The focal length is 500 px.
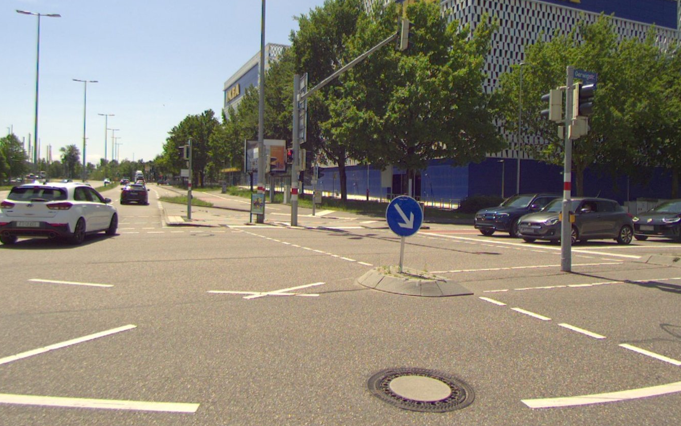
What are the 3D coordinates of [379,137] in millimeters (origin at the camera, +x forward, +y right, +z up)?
(35507, 2694, 5162)

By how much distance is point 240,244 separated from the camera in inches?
479

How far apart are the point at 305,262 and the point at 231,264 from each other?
1.35 metres

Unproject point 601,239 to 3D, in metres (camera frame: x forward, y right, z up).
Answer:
(16.86, 8.48, -0.80)

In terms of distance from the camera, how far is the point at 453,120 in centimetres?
3540

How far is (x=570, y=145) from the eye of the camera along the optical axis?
36.4m

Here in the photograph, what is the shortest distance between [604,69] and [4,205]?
3505cm

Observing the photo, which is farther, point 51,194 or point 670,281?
point 51,194

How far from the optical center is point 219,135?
6705cm

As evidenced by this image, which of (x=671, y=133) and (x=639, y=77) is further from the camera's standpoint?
(x=671, y=133)

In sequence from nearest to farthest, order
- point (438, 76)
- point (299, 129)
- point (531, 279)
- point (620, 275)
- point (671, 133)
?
point (531, 279) < point (620, 275) < point (299, 129) < point (438, 76) < point (671, 133)

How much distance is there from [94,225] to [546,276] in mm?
11021

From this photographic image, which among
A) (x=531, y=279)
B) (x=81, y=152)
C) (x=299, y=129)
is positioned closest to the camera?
(x=531, y=279)

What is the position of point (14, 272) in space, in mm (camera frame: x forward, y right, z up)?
(7608, -5074, -888)

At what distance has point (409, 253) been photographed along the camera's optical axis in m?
11.1

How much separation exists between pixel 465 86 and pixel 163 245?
103 ft

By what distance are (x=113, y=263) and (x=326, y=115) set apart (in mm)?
34574

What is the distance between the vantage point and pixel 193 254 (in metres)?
10.2

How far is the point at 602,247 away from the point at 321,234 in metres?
7.84

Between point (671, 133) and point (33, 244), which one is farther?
point (671, 133)

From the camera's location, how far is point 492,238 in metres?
15.9

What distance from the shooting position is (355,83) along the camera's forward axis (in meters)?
36.3

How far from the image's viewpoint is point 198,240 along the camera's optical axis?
12441mm
